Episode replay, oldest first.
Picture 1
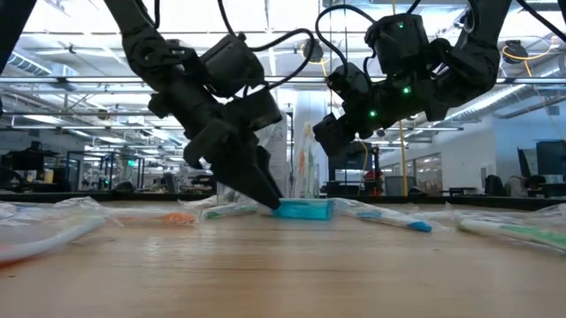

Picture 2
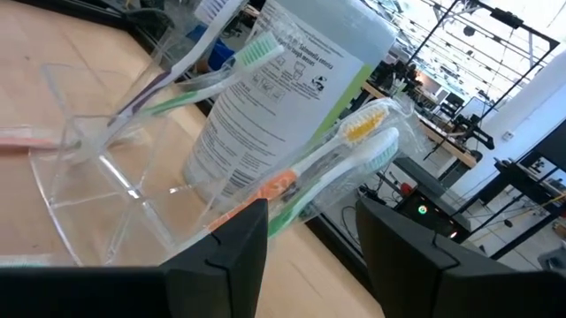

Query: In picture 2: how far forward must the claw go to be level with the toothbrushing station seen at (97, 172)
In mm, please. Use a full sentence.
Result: The forward offset of the toothbrushing station seen at (97, 172) from the gripper's fingertips along the gripper's pointing direction is 124 mm.
